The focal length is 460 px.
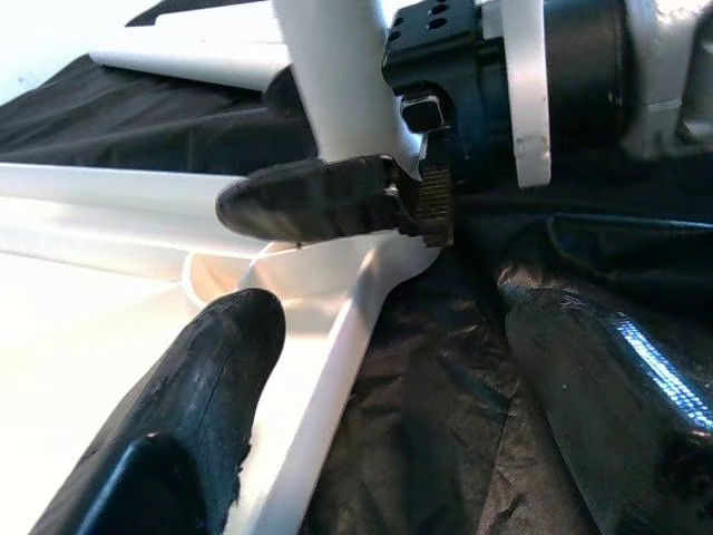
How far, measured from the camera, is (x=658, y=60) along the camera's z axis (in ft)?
0.353

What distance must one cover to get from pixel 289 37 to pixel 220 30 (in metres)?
0.304

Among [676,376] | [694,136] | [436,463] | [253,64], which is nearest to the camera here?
[676,376]

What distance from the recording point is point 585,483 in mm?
72

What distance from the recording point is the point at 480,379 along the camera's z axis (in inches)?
6.67

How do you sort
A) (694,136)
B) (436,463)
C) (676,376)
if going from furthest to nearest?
(436,463) → (694,136) → (676,376)

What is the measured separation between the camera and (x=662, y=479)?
2.29 inches

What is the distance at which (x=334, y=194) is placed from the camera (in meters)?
0.132

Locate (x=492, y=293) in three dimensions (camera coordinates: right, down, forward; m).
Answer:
(0.055, 0.011, 0.189)

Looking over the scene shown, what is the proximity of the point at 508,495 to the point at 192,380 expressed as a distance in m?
0.120

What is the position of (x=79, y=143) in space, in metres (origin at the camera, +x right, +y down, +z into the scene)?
(-0.206, -0.091, 0.330)

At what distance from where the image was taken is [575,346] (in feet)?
0.245

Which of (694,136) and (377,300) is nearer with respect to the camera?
(694,136)

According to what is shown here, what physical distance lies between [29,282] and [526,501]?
0.276 metres

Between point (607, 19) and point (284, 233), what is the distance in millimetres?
106

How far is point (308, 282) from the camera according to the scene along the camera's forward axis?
187mm

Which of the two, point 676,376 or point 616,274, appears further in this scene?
point 616,274

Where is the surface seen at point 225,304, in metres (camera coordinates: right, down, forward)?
(-0.026, 0.007, 0.086)

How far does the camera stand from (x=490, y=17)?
0.119 metres

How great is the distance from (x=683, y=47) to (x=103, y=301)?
251 mm

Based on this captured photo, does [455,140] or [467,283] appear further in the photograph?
[467,283]

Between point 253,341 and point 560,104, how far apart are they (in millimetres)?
98

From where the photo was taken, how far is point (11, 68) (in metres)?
0.514
